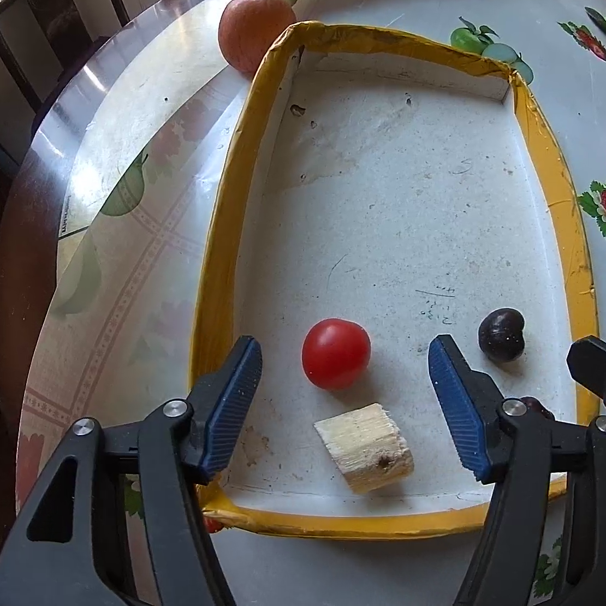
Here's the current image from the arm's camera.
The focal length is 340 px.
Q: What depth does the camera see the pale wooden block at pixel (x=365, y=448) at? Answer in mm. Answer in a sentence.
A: Along the camera's viewing axis, the pale wooden block at pixel (x=365, y=448) is 112 mm out.
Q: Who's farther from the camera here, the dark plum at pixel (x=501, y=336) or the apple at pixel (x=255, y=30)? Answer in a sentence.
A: As for the dark plum at pixel (x=501, y=336) and the apple at pixel (x=255, y=30), the farther away is the apple.
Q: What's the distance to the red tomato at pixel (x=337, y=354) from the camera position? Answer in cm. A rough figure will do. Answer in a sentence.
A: The range from the camera to the red tomato at pixel (x=337, y=354) is 14 cm.
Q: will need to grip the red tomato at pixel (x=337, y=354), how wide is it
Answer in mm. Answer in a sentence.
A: For the red tomato at pixel (x=337, y=354), the width is 30 mm.
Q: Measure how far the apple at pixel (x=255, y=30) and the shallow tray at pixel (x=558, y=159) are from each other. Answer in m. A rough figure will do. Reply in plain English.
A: Straight-line distance, the apple at pixel (x=255, y=30) to the shallow tray at pixel (x=558, y=159): 0.24 m.
